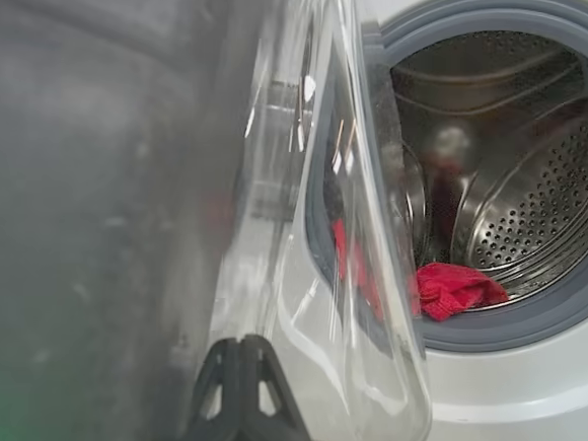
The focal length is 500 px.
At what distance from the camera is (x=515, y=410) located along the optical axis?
20.03 inches

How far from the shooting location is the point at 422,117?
28.67 inches

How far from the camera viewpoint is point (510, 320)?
501mm

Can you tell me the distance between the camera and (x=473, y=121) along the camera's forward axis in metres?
0.72

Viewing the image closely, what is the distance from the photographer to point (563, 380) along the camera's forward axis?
495mm

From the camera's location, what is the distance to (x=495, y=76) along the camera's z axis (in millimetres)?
664

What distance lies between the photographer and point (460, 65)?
25.95 inches

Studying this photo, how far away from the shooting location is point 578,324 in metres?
0.48

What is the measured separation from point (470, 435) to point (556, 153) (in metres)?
0.40

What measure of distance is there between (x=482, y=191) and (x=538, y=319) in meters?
0.31

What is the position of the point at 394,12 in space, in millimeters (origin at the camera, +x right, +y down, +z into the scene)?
(79, -165, 418)

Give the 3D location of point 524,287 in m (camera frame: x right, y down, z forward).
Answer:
(0.237, 0.070, 0.530)

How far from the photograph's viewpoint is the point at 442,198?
777mm

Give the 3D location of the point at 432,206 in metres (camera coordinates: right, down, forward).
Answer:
(0.206, -0.019, 0.774)
